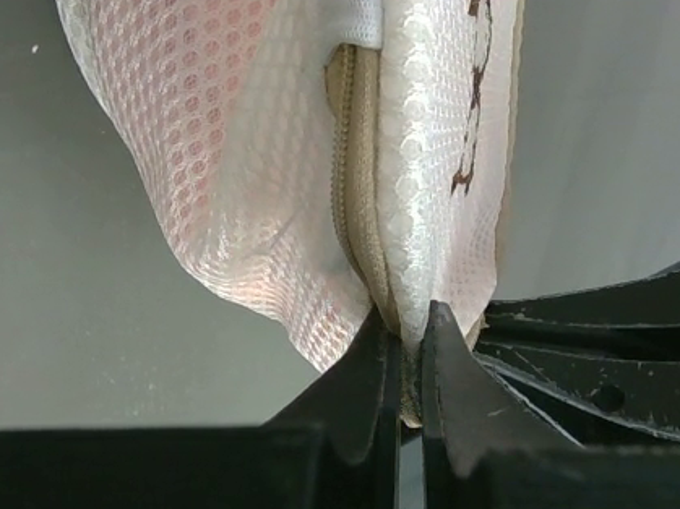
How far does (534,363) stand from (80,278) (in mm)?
152

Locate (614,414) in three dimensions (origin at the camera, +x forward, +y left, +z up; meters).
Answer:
(0.170, -0.076, -0.044)

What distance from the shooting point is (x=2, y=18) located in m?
0.172

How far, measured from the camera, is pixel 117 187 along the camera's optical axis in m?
0.214

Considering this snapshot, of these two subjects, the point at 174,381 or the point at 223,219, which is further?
the point at 174,381

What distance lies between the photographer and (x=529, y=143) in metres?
0.345

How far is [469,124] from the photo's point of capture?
0.142 meters

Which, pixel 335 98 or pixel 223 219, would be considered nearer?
pixel 335 98

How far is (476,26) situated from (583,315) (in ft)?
0.322

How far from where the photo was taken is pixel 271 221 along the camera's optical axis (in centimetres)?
14.8

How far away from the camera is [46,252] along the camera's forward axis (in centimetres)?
21.0

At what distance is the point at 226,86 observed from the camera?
0.151 metres

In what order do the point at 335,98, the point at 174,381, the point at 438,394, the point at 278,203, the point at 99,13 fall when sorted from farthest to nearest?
the point at 174,381 > the point at 99,13 > the point at 278,203 > the point at 335,98 > the point at 438,394

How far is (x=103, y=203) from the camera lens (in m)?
0.214

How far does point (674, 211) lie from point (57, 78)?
0.507 m

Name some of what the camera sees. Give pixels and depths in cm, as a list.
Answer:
- laundry bag (416, 89): 11.3 cm

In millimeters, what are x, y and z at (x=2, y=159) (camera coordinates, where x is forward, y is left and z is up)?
(189, 95, 27)

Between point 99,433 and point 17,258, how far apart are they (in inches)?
7.48
